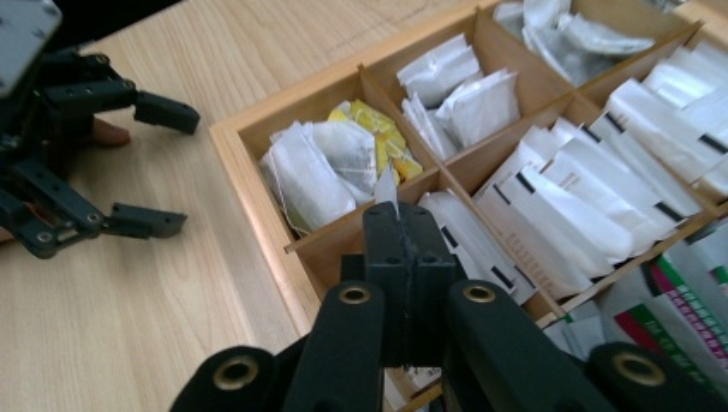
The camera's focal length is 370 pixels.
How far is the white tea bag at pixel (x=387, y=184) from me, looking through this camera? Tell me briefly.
Estimated at 14.7 cm.
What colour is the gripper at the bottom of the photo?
Black
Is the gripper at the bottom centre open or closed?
Closed
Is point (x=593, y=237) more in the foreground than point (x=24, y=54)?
yes
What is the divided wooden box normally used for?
It is used for storing and sorting small items in separate compartments.
